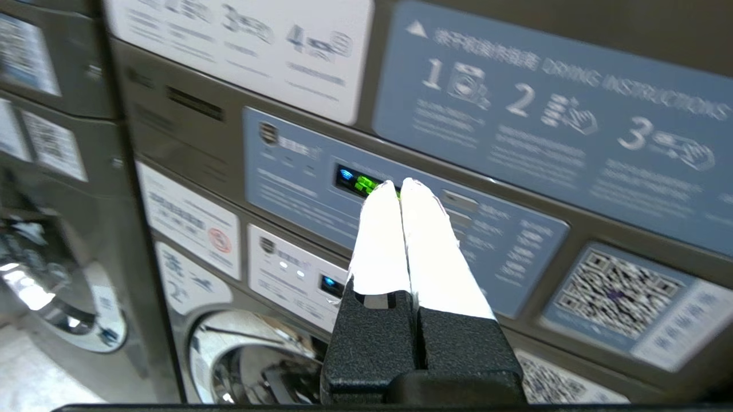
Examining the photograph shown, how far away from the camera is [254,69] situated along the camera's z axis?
0.305m

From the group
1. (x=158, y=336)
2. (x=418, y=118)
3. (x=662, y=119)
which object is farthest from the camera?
(x=158, y=336)

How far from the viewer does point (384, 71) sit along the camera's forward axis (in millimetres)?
258

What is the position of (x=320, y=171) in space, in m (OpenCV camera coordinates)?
(-0.039, -0.029, 0.323)

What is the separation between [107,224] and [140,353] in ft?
1.217

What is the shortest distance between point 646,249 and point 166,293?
629 millimetres

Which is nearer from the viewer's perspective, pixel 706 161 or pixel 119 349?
pixel 706 161

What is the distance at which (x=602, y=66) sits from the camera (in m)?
0.204

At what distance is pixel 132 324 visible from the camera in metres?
0.752

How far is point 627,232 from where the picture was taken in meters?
0.242

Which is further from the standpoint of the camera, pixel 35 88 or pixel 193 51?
pixel 35 88

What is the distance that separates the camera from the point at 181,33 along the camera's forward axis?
325mm

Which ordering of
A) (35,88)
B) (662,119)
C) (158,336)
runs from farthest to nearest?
1. (158,336)
2. (35,88)
3. (662,119)

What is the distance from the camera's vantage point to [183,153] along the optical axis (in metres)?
0.402

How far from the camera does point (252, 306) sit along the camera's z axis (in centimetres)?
48.3

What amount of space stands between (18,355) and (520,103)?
1.691 m

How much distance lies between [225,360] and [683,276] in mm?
619

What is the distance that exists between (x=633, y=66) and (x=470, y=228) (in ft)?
0.473

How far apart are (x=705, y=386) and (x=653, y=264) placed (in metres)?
0.130

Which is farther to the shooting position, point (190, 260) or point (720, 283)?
point (190, 260)

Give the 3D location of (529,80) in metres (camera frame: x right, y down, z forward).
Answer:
(0.099, -0.076, 0.223)

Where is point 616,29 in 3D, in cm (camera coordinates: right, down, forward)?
(13.4, -9.4, 19.5)

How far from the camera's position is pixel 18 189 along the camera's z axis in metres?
0.688
